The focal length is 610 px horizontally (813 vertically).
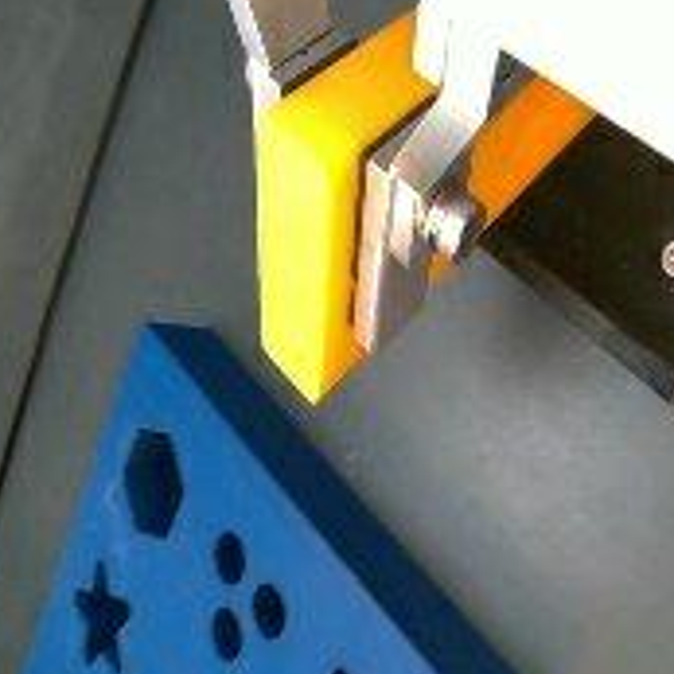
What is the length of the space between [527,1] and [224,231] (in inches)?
11.07

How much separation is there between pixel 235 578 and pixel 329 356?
0.526 feet

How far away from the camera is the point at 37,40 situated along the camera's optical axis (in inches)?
14.32

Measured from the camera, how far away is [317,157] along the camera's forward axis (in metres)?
0.12

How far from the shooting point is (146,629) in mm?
294

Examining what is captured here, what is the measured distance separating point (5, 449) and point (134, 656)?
218mm

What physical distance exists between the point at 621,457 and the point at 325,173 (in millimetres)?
174

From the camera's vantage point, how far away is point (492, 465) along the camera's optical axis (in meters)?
0.26

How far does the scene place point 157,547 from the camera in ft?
0.96

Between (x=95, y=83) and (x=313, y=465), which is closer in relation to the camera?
(x=313, y=465)

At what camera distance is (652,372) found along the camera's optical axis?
17.3 cm

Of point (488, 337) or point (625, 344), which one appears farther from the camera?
point (488, 337)

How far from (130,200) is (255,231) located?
0.10 metres

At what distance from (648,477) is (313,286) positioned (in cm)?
16.5

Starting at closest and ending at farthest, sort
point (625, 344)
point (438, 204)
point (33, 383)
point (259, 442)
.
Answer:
point (438, 204) < point (625, 344) < point (259, 442) < point (33, 383)

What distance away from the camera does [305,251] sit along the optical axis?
0.427 ft

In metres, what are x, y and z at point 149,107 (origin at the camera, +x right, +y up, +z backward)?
(-0.115, 0.106, -0.378)

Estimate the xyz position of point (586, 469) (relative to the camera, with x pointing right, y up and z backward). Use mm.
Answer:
(99, -40, -244)

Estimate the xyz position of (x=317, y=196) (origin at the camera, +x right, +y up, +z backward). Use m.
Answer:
(-0.004, 0.020, -0.121)

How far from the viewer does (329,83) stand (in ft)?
0.43

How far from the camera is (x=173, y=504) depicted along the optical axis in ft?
1.06

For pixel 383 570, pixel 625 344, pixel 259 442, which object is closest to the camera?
pixel 625 344

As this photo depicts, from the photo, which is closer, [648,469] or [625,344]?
[625,344]
